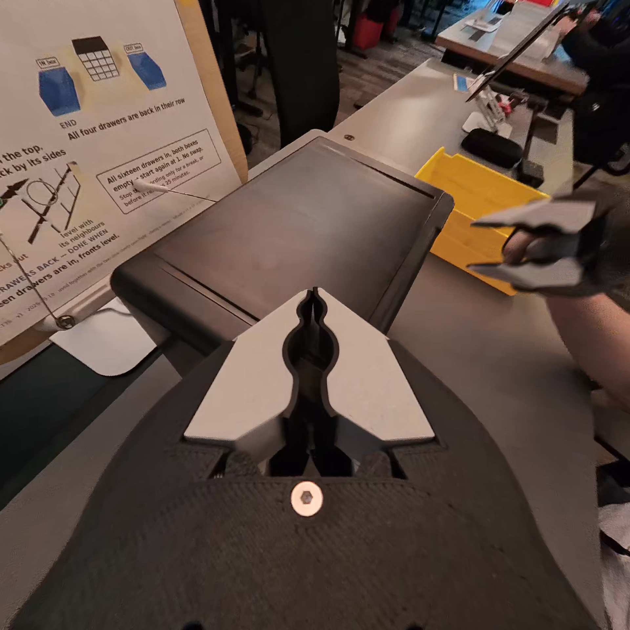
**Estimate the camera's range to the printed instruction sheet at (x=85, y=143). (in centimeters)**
20.4

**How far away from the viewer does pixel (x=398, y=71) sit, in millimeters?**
3321

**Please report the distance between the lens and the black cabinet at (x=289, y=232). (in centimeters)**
19.9

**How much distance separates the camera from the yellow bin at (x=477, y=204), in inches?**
23.6

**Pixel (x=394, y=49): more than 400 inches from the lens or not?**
no

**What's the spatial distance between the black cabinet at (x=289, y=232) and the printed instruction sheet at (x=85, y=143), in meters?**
0.173

